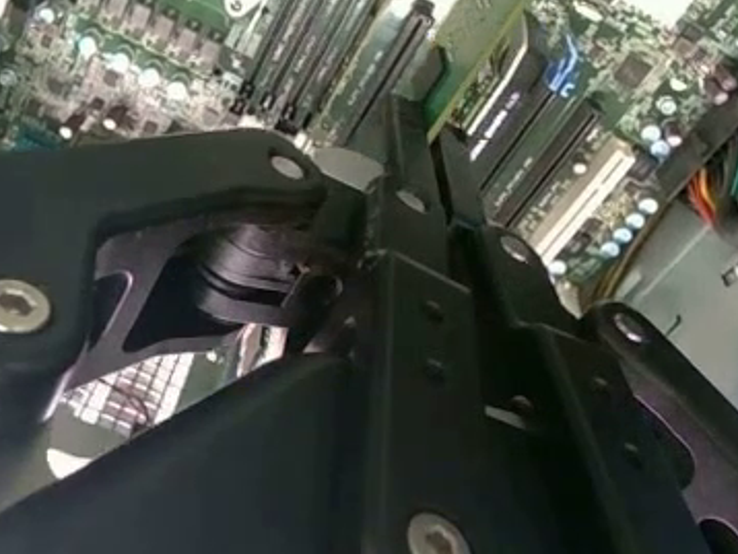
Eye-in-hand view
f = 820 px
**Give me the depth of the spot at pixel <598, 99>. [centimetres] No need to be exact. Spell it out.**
Thirty-four centimetres.

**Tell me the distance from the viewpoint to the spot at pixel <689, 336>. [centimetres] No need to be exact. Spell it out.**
Thirty-two centimetres.

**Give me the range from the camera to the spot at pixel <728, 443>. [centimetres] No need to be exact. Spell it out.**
Eleven centimetres.

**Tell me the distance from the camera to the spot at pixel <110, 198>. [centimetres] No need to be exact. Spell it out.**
Nine centimetres.

